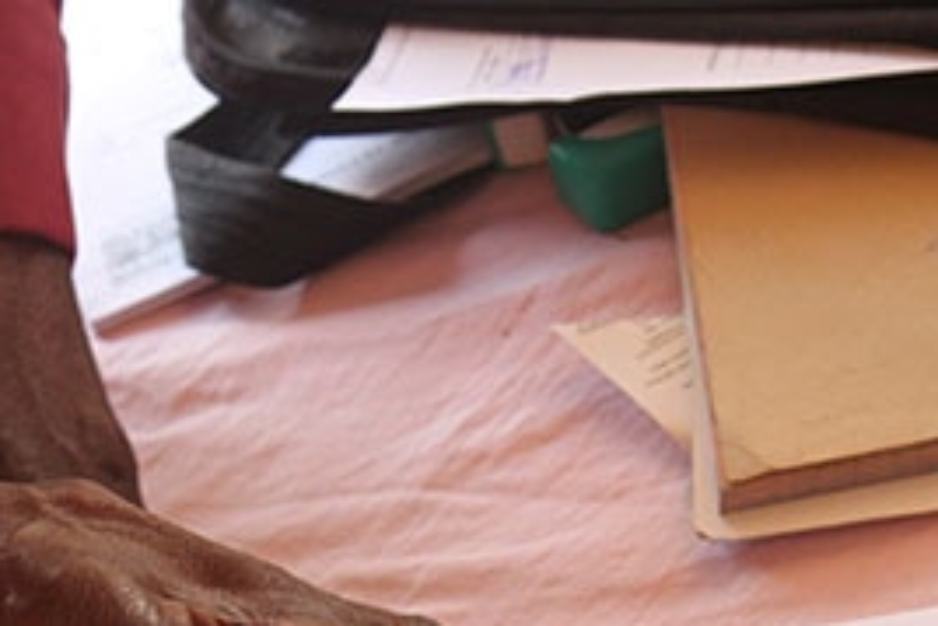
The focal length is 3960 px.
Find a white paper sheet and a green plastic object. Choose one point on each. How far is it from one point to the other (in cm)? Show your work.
White paper sheet: pixel (603, 68), depth ~ 108.0 cm
Green plastic object: pixel (610, 173), depth ~ 108.2 cm
Gap in the image plane ~ 2.8 cm
Depth gap = 108.2 - 108.0 = 0.2 cm
Distance = sqrt(gap in the image plane**2 + depth gap**2) = sqrt(2.8**2 + 0.2**2) = 2.8 cm
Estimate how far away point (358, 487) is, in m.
1.041
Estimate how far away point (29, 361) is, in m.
1.042
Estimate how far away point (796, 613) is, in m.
0.931
